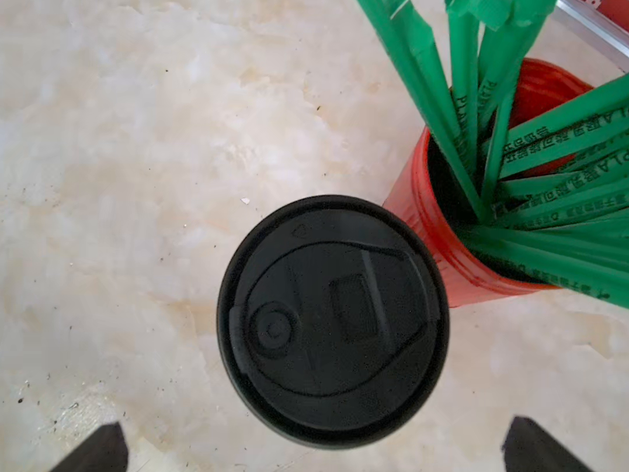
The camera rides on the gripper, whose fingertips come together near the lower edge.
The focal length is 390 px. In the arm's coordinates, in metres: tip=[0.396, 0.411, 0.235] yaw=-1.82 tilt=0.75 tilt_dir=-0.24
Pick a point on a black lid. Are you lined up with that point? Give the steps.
Black lid: pixel (332, 300)
Going straight down, the gripper lands at: (310, 424)
Gap right in the image ≈ 0.007 m
Gap up in the image ≈ 0.038 m
Image right, in the arm's axes = (cos(yaw), sin(yaw)) = (cos(-1.82), sin(-1.82)) = (-0.247, -0.969)
Image up, in the arm's axes = (-sin(yaw), cos(yaw)) = (0.969, -0.247)
Move = gap right × image right + gap up × image up = 0.007 × (-0.247, -0.969) + 0.038 × (0.969, -0.247) = (0.035, -0.016) m
Target = tip + move = (0.396, 0.411) + (0.035, -0.016) = (0.431, 0.395) m
Length of the move = √(0.035² + (-0.016)²) = 0.038 m
Lined up (within 0.02 m)? 0.038 ≥ 0.02, so no
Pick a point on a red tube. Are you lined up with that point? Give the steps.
Red tube: pixel (550, 86)
Going straight down, the gripper lands at: (310, 424)
Gap right in the image ≈ 0.123 m
Gap up in the image ≈ 0.145 m
Image right, in the arm's axes = (cos(yaw), sin(yaw)) = (cos(-1.82), sin(-1.82)) = (-0.247, -0.969)
Image up, in the arm's axes = (-sin(yaw), cos(yaw)) = (0.969, -0.247)
Move = gap right × image right + gap up × image up = 0.123 × (-0.247, -0.969) + 0.145 × (0.969, -0.247) = (0.110, -0.155) m
Target = tip + move = (0.396, 0.411) + (0.110, -0.155) = (0.506, 0.256) m
Length of the move = √(0.110² + (-0.155)²) = 0.190 m
Lined up (within 0.02 m)? 0.190 ≥ 0.02, so no
